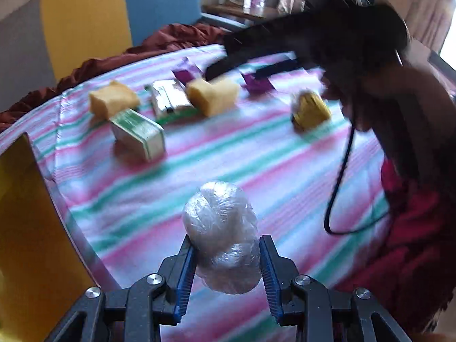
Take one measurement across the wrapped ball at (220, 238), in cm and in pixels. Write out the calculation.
Physical size ≈ 3.6 cm
Opposite edges: (194, 245), (257, 230)
Size in the image = √((257 − 194)² + (245 − 230)²) = 65 px
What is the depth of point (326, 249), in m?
0.18
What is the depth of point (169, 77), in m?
0.34
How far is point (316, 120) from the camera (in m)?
0.25
